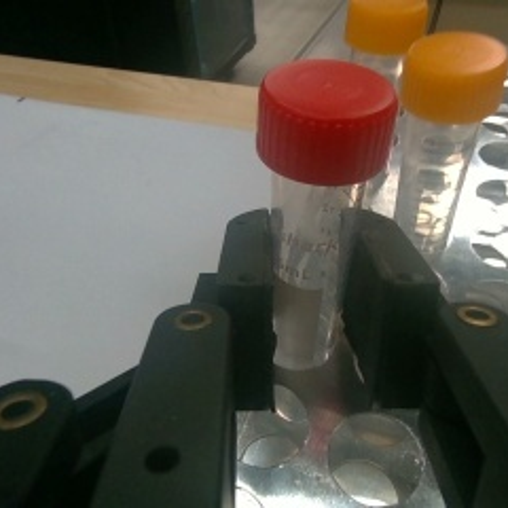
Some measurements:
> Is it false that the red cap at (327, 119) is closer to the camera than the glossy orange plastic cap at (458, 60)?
No
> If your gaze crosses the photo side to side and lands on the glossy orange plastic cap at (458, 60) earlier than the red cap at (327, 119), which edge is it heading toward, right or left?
Left
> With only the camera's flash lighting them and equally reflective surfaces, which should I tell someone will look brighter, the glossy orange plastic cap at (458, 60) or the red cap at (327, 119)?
The red cap
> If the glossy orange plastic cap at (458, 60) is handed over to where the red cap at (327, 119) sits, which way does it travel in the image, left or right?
Left
